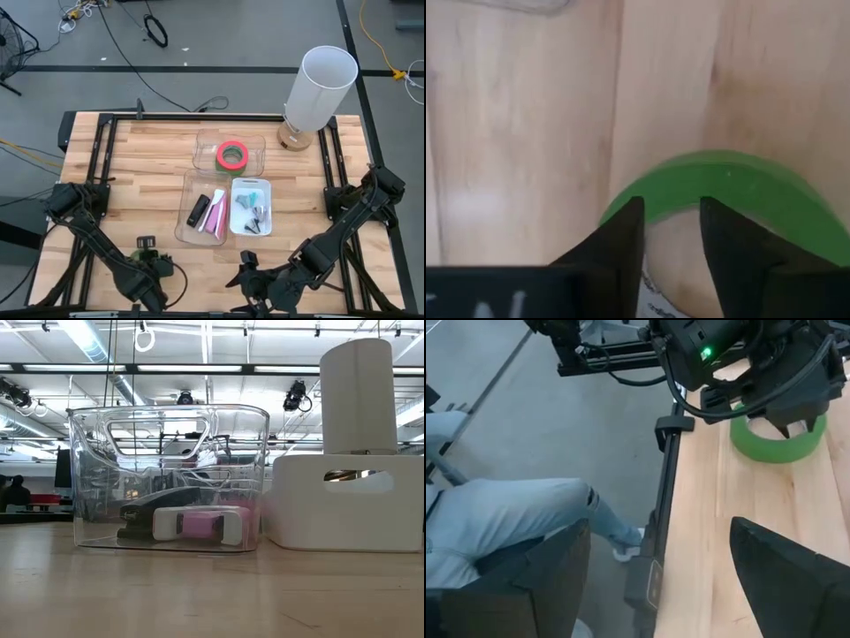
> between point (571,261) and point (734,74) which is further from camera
point (734,74)
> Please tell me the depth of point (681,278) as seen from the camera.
15.6 cm
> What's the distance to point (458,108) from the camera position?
18.2 cm
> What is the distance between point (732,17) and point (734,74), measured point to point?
2.4 cm
